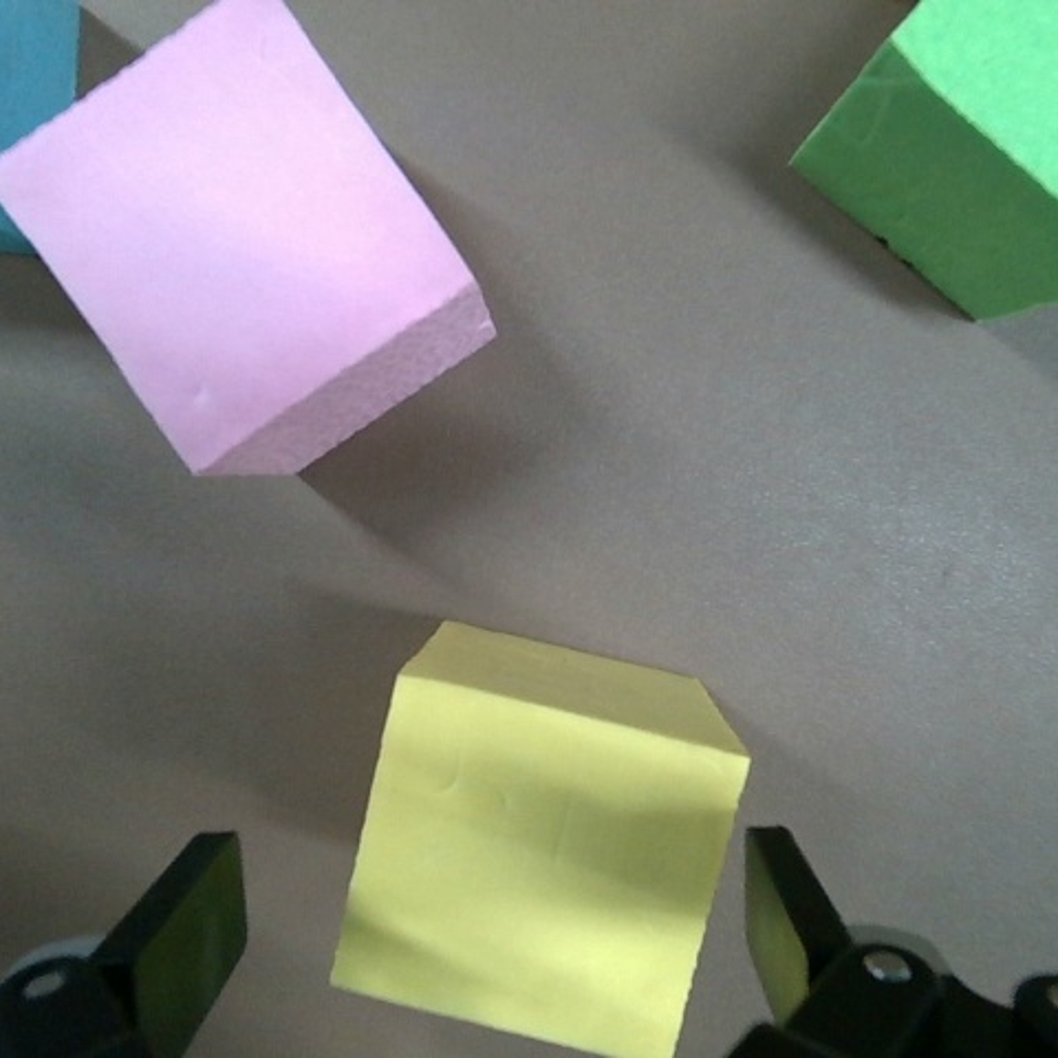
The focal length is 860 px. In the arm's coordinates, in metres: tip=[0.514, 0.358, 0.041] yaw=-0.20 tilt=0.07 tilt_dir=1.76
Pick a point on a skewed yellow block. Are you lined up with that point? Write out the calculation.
Skewed yellow block: pixel (536, 838)
Where the gripper would land: (495, 842)
Gap right in the image ≈ 0.008 m
Gap up in the image ≈ 0.006 m
Image right, in the arm's axes = (cos(yaw), sin(yaw)) = (cos(-0.20), sin(-0.20)) = (0.980, -0.199)
Image up, in the arm's axes = (-sin(yaw), cos(yaw)) = (0.199, 0.980)
Move = gap right × image right + gap up × image up = 0.008 × (0.980, -0.199) + 0.006 × (0.199, 0.980) = (0.009, 0.004) m
Goal = tip + move = (0.514, 0.358) + (0.009, 0.004) = (0.523, 0.362) m
Length of the move = √(0.009² + 0.004²) = 0.010 m
Lined up (within 0.02 m)? 0.010 < 0.02, so yes
